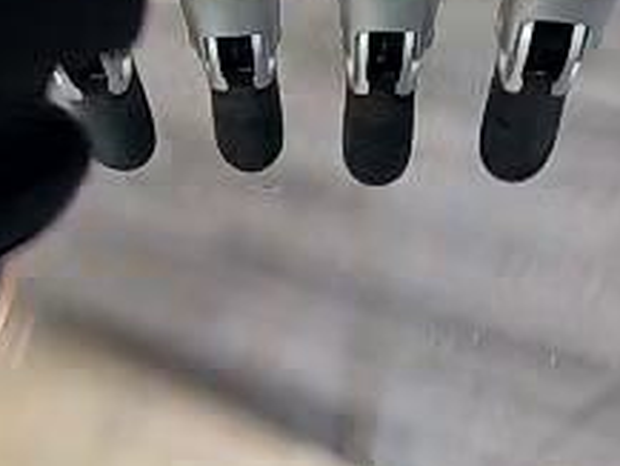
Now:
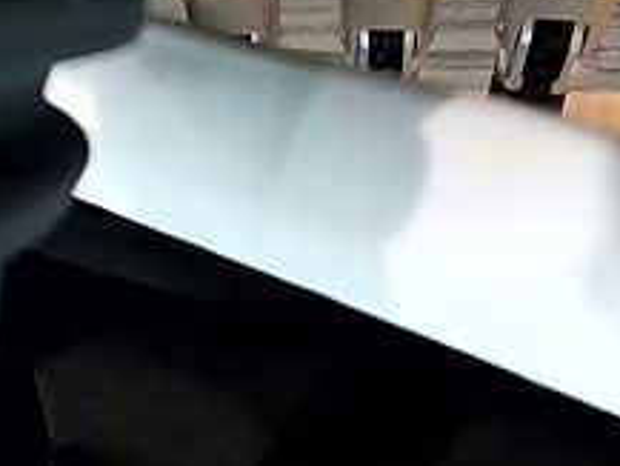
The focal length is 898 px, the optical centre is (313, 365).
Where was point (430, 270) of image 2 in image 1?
out of view
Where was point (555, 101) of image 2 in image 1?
on the gripper
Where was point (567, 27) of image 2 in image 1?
on the gripper
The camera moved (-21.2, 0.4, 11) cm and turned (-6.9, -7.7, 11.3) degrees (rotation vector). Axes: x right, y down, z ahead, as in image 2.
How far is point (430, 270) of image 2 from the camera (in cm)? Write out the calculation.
In image 1: out of view, so can't triangulate
Estimated depth ≈ 10.5 cm
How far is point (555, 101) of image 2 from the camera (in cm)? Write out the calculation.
In image 1: it moves with the camera, so can't triangulate
Estimated depth ≈ 14.4 cm
